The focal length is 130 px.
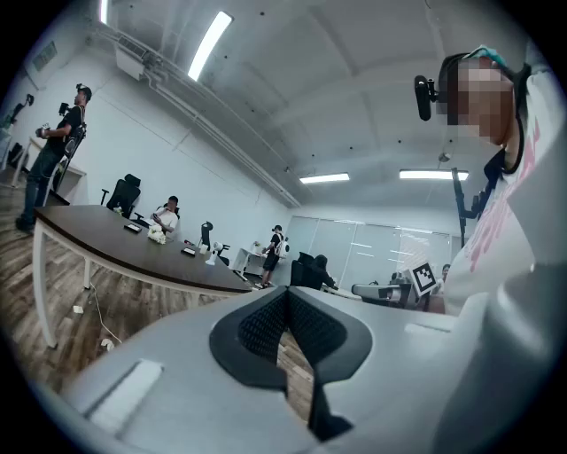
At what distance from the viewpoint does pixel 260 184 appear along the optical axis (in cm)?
392.3

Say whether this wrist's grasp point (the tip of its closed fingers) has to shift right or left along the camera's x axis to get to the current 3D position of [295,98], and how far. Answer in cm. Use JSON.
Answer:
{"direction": "right", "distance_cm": 18.9}

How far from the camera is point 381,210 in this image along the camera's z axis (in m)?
2.925

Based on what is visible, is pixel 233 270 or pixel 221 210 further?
pixel 233 270

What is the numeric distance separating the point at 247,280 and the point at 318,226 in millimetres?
2486

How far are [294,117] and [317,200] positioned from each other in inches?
100.26

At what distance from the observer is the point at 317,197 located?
4363 millimetres

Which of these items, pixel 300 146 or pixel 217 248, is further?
pixel 300 146

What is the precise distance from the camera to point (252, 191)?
376.0 centimetres

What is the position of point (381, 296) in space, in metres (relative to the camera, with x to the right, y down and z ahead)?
(0.204, 0.157, 0.228)

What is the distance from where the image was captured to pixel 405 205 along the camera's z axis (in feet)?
8.453

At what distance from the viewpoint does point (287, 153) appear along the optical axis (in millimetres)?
3735

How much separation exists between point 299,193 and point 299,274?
338.1 cm

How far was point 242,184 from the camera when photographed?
137.84 inches

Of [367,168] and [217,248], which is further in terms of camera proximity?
[367,168]

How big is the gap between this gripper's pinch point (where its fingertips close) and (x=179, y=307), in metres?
1.823

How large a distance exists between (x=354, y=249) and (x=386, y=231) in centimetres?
85.6

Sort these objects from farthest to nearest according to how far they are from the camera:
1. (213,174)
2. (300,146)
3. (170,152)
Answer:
(300,146)
(213,174)
(170,152)

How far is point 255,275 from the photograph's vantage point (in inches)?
157.03

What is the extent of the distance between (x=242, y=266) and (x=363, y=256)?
324.0 cm

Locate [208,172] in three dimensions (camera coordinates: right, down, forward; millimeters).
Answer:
(-1826, -1200, 2807)

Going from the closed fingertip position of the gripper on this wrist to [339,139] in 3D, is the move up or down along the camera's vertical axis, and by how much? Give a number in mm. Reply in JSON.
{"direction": "up", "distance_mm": 1958}

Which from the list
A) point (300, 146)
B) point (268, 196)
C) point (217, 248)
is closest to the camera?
point (217, 248)

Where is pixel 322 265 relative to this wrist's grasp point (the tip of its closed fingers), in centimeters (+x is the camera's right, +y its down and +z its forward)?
(60.4, 66.4, 203.9)

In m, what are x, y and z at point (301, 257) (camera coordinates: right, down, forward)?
(0.247, 0.536, 2.017)

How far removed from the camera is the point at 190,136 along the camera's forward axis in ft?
7.684

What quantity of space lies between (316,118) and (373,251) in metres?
3.175
